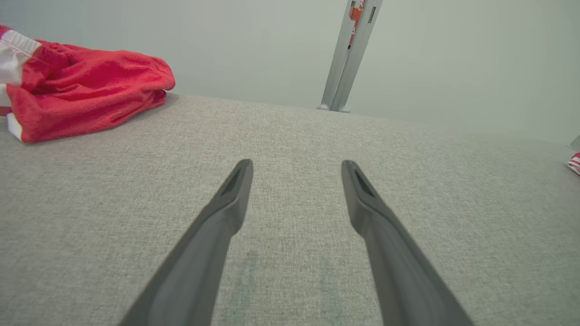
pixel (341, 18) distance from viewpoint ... 50.7 centimeters
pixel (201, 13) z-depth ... 48.6 centimeters
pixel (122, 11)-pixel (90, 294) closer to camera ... pixel (90, 294)
